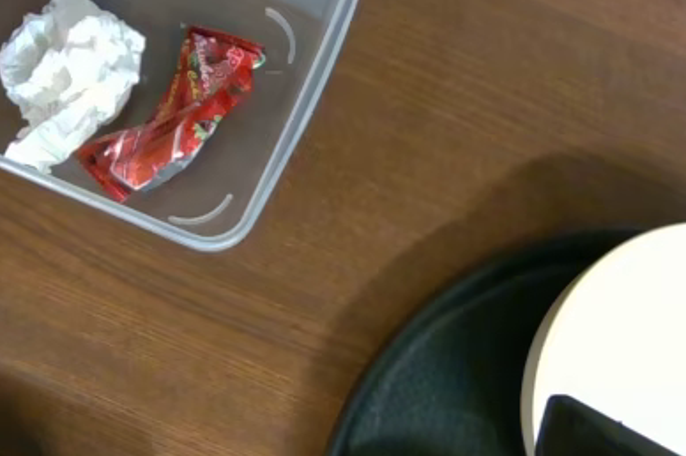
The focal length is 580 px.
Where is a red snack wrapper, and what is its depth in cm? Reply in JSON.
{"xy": [133, 158], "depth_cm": 29.8}
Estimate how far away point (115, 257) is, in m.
0.32
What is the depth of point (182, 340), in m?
0.32
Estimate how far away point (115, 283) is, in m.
0.32
